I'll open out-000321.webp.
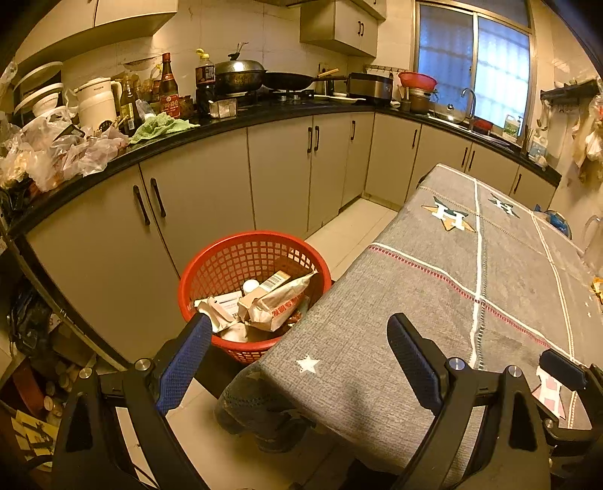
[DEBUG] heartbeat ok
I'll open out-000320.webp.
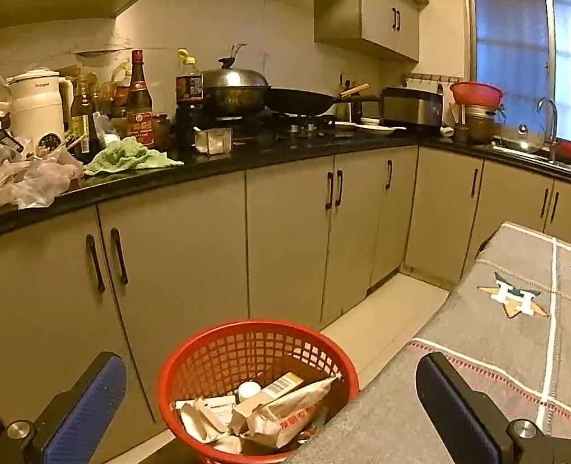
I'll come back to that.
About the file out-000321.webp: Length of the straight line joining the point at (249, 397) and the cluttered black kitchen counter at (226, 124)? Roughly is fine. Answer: 29 inches
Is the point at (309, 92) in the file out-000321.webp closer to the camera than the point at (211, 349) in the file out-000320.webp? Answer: No
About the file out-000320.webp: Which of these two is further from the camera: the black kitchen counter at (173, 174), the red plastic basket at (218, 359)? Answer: The black kitchen counter
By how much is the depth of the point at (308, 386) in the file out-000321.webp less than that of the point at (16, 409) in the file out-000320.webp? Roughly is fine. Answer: 15 inches
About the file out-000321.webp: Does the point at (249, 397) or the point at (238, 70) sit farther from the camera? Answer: The point at (238, 70)
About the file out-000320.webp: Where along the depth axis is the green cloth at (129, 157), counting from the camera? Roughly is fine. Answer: 27 inches
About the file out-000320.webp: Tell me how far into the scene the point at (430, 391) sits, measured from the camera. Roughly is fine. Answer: 4 inches
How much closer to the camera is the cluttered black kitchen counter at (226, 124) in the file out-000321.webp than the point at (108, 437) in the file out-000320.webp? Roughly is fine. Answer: 4 inches
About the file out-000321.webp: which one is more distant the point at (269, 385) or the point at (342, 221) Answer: The point at (342, 221)
